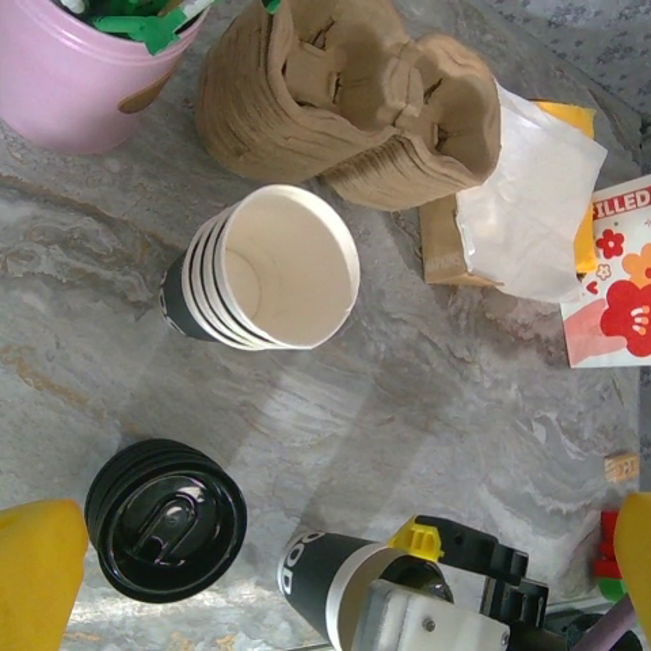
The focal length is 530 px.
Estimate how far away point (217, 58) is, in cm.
36.0
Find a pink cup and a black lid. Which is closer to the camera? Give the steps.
Pink cup: pixel (69, 84), depth ~ 29.0 cm
Black lid: pixel (166, 511), depth ~ 33.6 cm
Compare the depths: 29.0 < 33.6
Closer to the camera: pink cup
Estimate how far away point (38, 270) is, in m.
0.362
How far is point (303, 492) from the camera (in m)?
0.460
